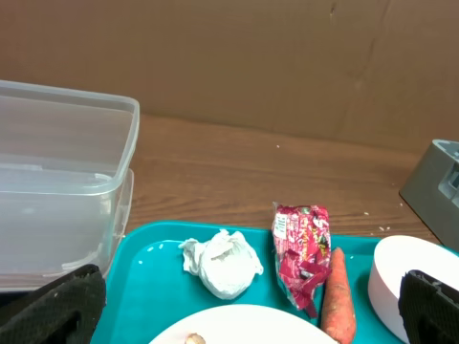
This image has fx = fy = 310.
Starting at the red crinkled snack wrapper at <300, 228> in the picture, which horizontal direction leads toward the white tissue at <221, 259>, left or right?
Left
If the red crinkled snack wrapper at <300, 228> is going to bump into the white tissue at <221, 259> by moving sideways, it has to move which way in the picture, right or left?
Left
